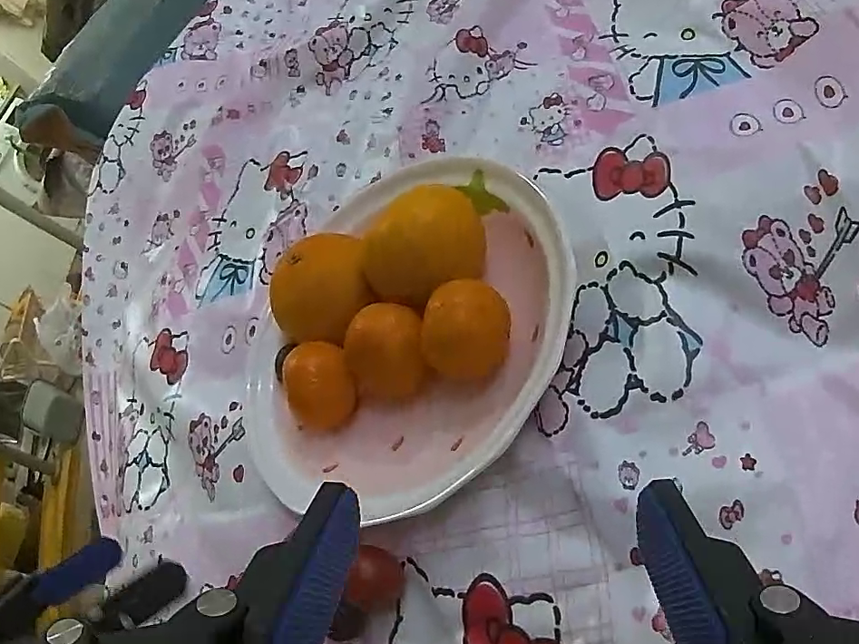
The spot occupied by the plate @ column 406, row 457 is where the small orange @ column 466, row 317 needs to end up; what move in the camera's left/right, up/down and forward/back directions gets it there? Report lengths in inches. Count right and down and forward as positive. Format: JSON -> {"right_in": -1.1, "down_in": 2.5, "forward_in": 1.0}
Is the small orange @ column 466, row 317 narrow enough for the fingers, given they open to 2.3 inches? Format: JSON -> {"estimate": true}
